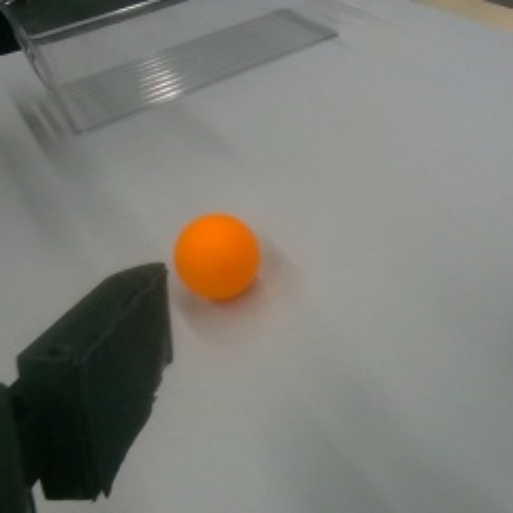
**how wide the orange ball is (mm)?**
Approx. 38 mm

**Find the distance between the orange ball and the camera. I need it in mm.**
Approx. 207 mm

